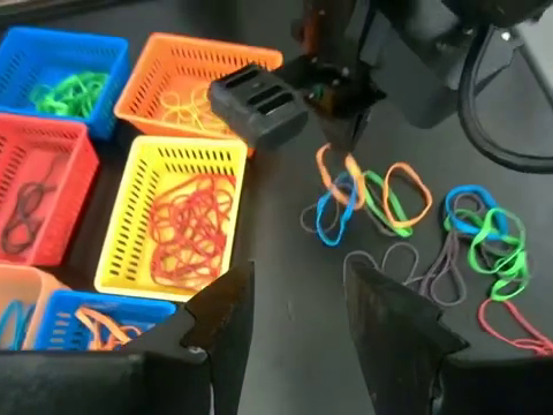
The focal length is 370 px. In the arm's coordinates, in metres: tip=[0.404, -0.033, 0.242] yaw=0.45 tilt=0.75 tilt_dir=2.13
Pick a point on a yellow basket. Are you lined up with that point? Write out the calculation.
Yellow basket: at (167, 159)
Going straight down, the gripper lands at: (309, 336)
Gap right in the picture ≈ -0.139 m
Gap up in the picture ≈ 0.172 m
Picture right, in the arm's axes = (cos(yaw), sin(yaw)) = (cos(0.45), sin(0.45)) = (0.900, 0.435)
Picture up, in the arm's axes = (-sin(yaw), cos(yaw)) = (-0.435, 0.900)
Move = gap right × picture right + gap up × picture up = -0.139 × (0.900, 0.435) + 0.172 × (-0.435, 0.900) = (-0.200, 0.094) m
New position = tip + move = (0.404, -0.033) + (-0.200, 0.094) = (0.204, 0.061) m
Length of the move = √((-0.200)² + 0.094²) = 0.221 m
Lined up (within 0.02 m)? 0.221 ≥ 0.02, so no
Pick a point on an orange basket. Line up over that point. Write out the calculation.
Orange basket: at (163, 105)
Going straight down, the gripper lands at: (309, 336)
Gap right in the picture ≈ -0.160 m
Gap up in the picture ≈ 0.256 m
Picture right, in the arm's axes = (cos(yaw), sin(yaw)) = (cos(0.45), sin(0.45)) = (0.900, 0.435)
Picture up, in the arm's axes = (-sin(yaw), cos(yaw)) = (-0.435, 0.900)
Move = gap right × picture right + gap up × picture up = -0.160 × (0.900, 0.435) + 0.256 × (-0.435, 0.900) = (-0.255, 0.161) m
New position = tip + move = (0.404, -0.033) + (-0.255, 0.161) = (0.149, 0.128) m
Length of the move = √((-0.255)² + 0.161²) = 0.302 m
Lined up before the move (within 0.02 m)? 0.302 ≥ 0.02, so no
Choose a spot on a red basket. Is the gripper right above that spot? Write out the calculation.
Red basket: at (31, 156)
Going straight down, the gripper lands at: (309, 336)
Gap right in the picture ≈ -0.313 m
Gap up in the picture ≈ 0.198 m
Picture right, in the arm's axes = (cos(yaw), sin(yaw)) = (cos(0.45), sin(0.45)) = (0.900, 0.435)
Picture up, in the arm's axes = (-sin(yaw), cos(yaw)) = (-0.435, 0.900)
Move = gap right × picture right + gap up × picture up = -0.313 × (0.900, 0.435) + 0.198 × (-0.435, 0.900) = (-0.368, 0.042) m
New position = tip + move = (0.404, -0.033) + (-0.368, 0.042) = (0.036, 0.009) m
Length of the move = √((-0.368)² + 0.042²) = 0.370 m
Lined up (within 0.02 m)? 0.370 ≥ 0.02, so no
